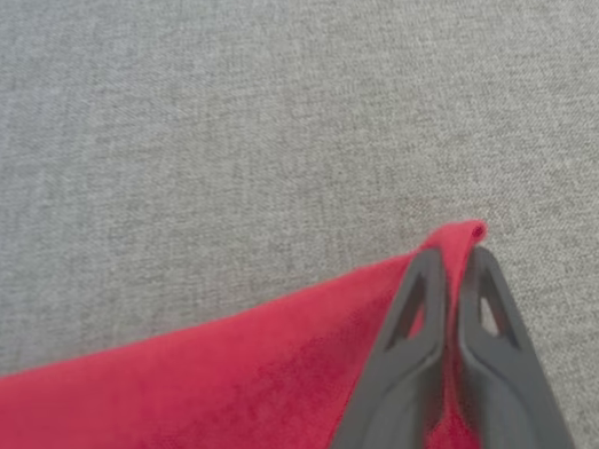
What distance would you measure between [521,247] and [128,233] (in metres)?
0.089

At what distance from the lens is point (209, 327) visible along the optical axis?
0.425ft

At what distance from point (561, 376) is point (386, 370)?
5.4cm

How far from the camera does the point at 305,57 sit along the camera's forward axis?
164 millimetres

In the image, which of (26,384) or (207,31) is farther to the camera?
(207,31)

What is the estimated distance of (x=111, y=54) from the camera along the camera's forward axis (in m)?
0.174

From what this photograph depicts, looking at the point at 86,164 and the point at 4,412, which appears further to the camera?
the point at 86,164

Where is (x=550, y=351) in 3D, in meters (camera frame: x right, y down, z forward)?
(0.053, 0.027, 0.111)

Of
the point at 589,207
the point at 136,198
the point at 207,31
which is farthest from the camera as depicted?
the point at 207,31

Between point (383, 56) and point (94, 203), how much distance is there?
0.082m

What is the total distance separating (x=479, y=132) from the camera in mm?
142

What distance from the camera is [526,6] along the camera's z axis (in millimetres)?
165

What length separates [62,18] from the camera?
0.605ft

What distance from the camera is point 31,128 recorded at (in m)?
0.163

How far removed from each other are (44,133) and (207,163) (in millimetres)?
42

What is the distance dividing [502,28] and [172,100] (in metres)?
0.094

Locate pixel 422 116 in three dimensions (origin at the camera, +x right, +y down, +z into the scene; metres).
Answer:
(0.032, -0.029, 0.147)

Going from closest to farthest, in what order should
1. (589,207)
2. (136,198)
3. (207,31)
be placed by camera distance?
(589,207) < (136,198) < (207,31)

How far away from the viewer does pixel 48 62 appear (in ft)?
0.576

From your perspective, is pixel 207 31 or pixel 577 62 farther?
pixel 207 31

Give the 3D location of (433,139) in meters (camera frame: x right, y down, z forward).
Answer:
(0.034, -0.023, 0.143)

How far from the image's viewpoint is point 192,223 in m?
0.141

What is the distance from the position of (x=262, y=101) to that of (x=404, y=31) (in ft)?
0.153
